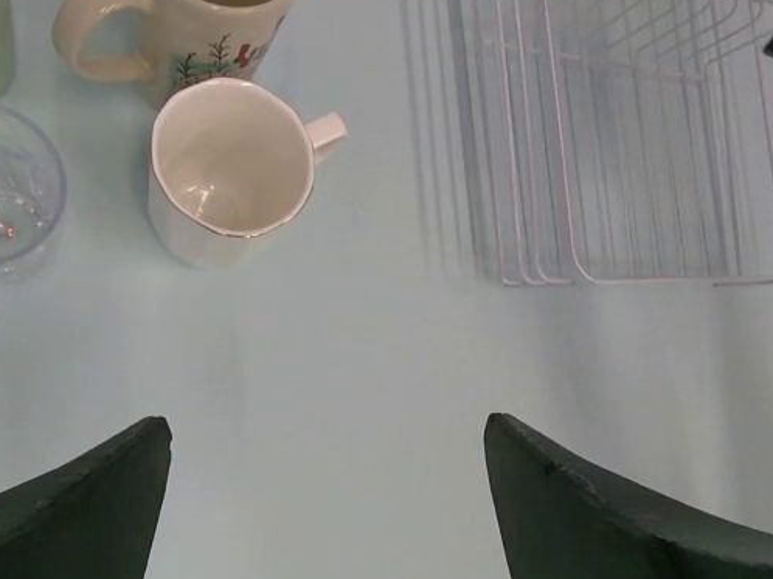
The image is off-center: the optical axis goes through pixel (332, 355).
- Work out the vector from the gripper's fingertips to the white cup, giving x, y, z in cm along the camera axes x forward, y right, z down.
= (24.3, -6.4, -13.7)
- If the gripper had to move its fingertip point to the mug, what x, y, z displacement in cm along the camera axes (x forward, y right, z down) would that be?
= (14.4, -5.9, -18.0)
